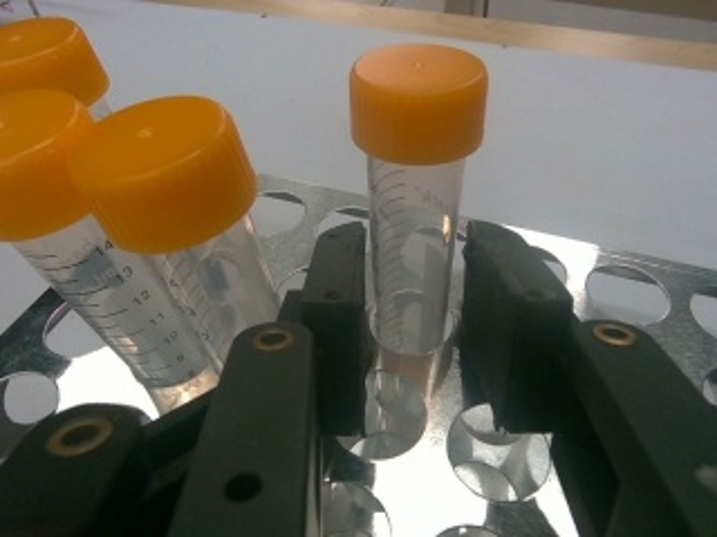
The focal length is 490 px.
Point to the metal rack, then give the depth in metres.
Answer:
(688, 325), 0.105 metres

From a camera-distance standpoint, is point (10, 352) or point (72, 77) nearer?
point (72, 77)

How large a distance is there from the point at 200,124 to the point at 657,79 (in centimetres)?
35.9

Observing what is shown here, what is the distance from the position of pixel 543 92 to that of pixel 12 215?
0.320m

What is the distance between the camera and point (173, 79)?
0.342m

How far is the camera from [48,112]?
2.62 inches

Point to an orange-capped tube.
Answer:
(415,224)

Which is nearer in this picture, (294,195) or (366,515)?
(366,515)

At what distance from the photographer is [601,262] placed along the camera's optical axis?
0.119 meters

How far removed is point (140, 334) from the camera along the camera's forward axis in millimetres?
91

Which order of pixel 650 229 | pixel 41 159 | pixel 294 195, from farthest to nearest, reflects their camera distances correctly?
pixel 650 229, pixel 294 195, pixel 41 159

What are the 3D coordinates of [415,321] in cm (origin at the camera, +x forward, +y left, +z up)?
(9.0, -1.1, -1.0)

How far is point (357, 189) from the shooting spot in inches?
10.10

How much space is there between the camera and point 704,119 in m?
0.287

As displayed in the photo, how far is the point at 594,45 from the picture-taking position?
0.397 meters

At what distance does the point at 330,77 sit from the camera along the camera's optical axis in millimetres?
337

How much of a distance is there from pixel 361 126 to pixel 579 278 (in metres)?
0.073

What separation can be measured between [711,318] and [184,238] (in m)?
0.212

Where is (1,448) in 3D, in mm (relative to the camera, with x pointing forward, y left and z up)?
(96, 69, -35)
